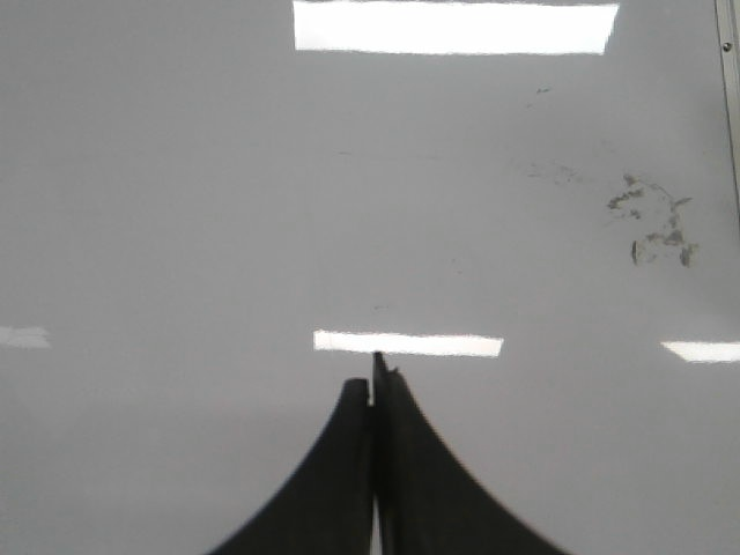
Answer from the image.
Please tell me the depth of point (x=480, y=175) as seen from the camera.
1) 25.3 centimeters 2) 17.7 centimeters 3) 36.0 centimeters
3
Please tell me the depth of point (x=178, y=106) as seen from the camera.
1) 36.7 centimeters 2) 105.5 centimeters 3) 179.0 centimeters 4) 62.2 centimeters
1
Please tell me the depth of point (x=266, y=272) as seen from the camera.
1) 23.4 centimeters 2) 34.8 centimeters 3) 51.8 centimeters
2
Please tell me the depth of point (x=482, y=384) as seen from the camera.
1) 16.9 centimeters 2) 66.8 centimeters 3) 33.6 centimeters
3
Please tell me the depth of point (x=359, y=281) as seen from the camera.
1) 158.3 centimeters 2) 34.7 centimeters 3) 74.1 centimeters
2
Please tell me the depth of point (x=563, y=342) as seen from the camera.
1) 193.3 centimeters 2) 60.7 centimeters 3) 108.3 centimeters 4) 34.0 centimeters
4
